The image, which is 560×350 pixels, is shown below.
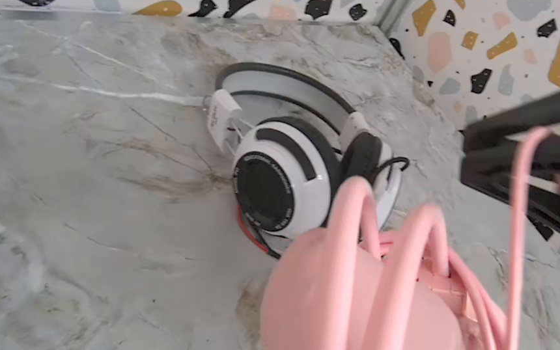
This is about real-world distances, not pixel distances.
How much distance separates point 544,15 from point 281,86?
16.95 inches

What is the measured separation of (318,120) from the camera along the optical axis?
567 mm

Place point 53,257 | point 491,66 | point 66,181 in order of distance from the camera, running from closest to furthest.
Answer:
point 53,257 < point 66,181 < point 491,66

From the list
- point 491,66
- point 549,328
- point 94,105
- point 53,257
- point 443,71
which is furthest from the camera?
point 443,71

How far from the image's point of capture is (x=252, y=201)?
38.9 centimetres

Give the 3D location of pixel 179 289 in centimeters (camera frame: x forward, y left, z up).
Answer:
(35.0, 7.8, -8.7)

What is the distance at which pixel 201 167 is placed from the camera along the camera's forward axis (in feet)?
1.444

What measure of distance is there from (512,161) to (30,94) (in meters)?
0.390

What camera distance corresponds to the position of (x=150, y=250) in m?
0.363

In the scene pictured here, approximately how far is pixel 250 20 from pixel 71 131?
32.0cm

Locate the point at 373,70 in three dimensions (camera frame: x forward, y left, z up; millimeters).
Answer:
(704, -148, 145)

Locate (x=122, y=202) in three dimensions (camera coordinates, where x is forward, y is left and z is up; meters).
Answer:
(0.380, 0.127, -0.025)

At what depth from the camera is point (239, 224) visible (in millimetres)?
415

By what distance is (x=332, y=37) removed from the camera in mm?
708

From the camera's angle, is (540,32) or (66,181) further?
(540,32)

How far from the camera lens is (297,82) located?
0.543m

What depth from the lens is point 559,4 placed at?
2.126 feet

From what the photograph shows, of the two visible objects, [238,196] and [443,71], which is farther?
[443,71]

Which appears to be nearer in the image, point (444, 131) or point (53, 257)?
point (53, 257)

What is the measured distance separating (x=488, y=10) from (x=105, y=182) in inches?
25.03

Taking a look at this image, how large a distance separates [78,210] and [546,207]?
0.326 meters

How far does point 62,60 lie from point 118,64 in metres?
0.048

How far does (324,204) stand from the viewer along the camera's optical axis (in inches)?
14.61
